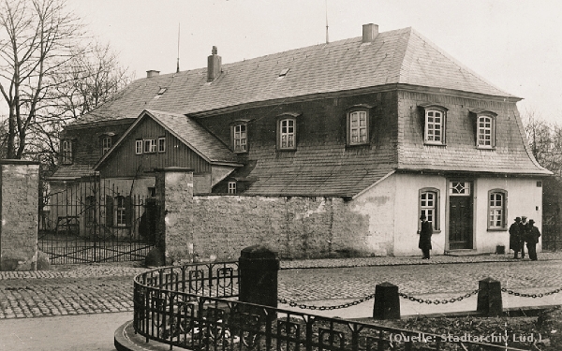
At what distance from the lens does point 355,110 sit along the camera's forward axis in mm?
27781

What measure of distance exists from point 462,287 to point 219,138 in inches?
774

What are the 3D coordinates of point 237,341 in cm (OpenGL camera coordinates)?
(-52, -197, -839)

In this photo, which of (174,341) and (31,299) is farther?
(31,299)

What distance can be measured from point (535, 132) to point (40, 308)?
50.6m

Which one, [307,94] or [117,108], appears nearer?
[307,94]

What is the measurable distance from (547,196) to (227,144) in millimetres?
16412

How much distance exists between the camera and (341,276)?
17.6 meters

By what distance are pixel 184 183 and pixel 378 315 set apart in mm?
10660

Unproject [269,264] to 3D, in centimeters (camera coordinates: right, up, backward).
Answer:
(-16, -122, -965)

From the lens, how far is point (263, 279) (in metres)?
9.62

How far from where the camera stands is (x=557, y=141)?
2030 inches

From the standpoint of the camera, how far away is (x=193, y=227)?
67.2 ft

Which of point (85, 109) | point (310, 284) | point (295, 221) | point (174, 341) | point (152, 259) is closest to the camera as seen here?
point (174, 341)

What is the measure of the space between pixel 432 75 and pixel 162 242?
1372 centimetres

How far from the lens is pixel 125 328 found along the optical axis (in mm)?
9266

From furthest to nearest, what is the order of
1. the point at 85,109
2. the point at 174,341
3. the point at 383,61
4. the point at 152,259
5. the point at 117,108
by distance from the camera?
the point at 85,109 → the point at 117,108 → the point at 383,61 → the point at 152,259 → the point at 174,341

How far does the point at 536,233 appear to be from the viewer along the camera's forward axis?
24.9 m

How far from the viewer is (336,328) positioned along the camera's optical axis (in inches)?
368

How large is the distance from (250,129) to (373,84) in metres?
6.94

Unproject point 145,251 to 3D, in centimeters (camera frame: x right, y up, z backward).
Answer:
(-470, -263, -2452)

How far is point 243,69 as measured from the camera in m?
36.2

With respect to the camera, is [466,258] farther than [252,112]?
No
